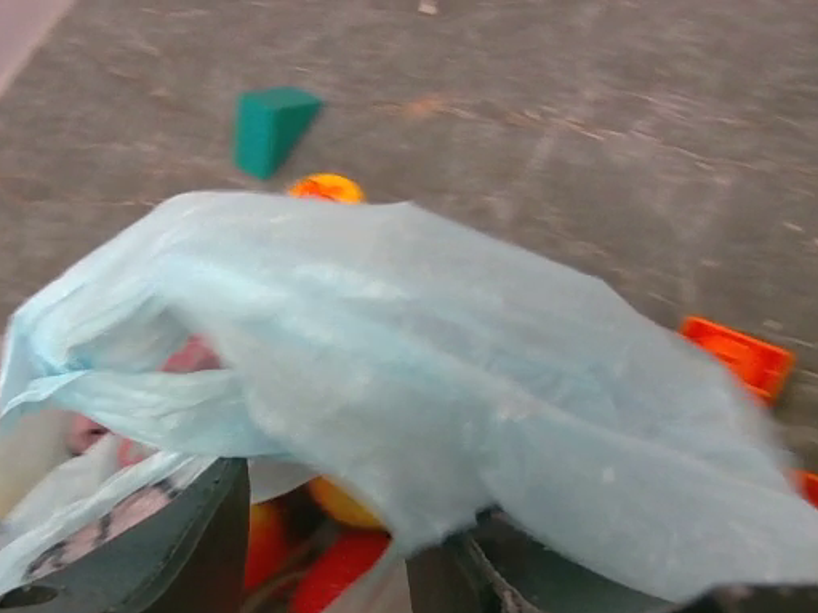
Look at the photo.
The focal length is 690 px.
With the origin at the orange block located at 761,360 and x increasing to the left in the image, is the teal block located at 276,112's x coordinate positive or negative?
Answer: positive
Coming at the orange block located at 761,360 from the side nearest the gripper: is that from the left or right in the image?
Answer: left
